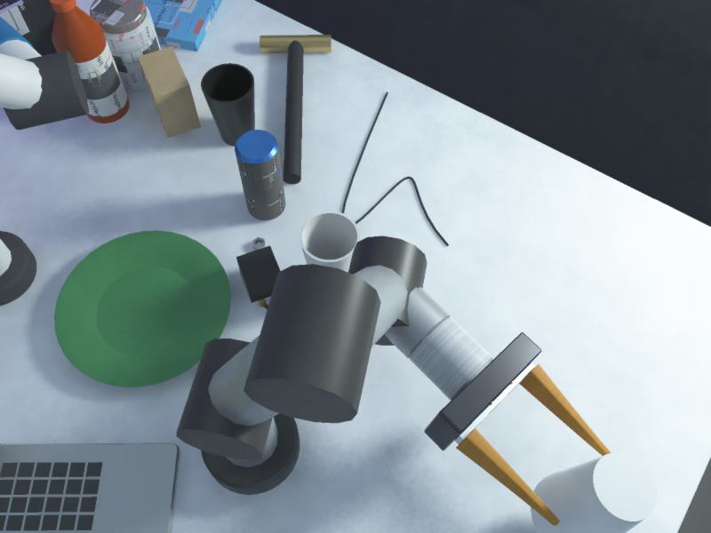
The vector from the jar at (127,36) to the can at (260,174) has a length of 310 millimeters.
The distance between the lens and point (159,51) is 1034 millimeters.
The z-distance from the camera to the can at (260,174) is 906 millimeters.
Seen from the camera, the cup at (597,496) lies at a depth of 663 millimeters.
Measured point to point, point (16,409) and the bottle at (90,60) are 460 millimeters apart.
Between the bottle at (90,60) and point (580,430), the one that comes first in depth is point (580,430).
